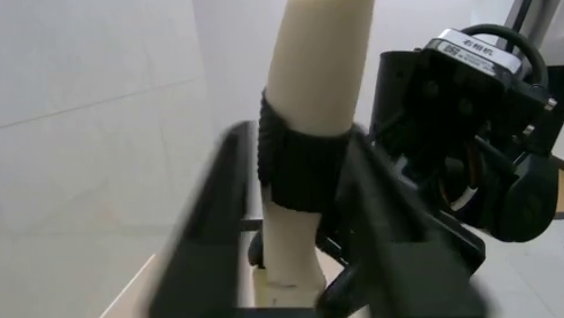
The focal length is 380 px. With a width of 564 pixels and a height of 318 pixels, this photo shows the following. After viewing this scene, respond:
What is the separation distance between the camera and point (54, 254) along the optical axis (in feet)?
1.709

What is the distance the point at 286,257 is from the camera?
104 mm

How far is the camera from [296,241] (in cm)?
10.0

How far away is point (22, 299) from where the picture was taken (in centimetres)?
46.8

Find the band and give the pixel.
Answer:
(303, 156)
